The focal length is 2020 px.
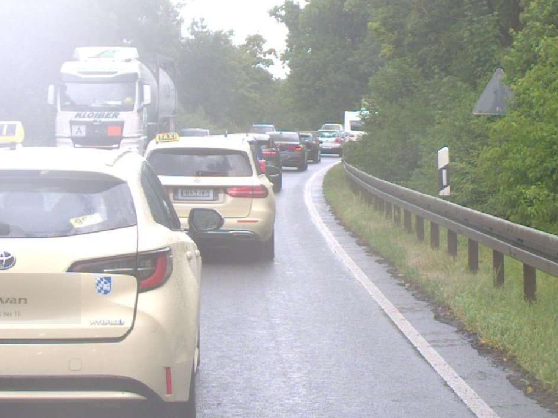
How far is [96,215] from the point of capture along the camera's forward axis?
9.92 meters

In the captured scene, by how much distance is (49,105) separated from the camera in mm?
79157

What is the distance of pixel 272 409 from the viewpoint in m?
11.1

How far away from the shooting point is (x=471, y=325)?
16063 millimetres

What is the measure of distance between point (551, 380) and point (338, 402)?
1.61 meters

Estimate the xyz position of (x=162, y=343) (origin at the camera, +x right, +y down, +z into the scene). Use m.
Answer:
(-0.52, 0.60, 9.10)

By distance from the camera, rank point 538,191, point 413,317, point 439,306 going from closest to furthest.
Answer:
1. point 413,317
2. point 439,306
3. point 538,191

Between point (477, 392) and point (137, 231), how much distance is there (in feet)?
11.5

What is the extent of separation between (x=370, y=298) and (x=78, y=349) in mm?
9875

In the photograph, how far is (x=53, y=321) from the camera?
9.16 metres

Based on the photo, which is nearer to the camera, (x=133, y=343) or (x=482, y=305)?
(x=133, y=343)

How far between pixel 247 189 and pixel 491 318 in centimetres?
777

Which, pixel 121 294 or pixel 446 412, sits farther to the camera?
pixel 446 412

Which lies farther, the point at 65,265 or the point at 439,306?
the point at 439,306

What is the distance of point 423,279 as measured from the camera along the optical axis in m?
20.6

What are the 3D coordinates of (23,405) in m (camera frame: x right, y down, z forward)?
(-1.15, 0.88, 9.10)

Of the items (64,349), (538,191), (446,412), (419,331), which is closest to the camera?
(64,349)

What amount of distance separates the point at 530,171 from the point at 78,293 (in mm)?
18959

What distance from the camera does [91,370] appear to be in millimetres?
8998

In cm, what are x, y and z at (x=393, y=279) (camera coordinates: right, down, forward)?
(119, 72, 2103)

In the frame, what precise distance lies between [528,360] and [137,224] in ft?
15.9

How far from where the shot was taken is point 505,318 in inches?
609

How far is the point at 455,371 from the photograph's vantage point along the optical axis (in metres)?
13.2
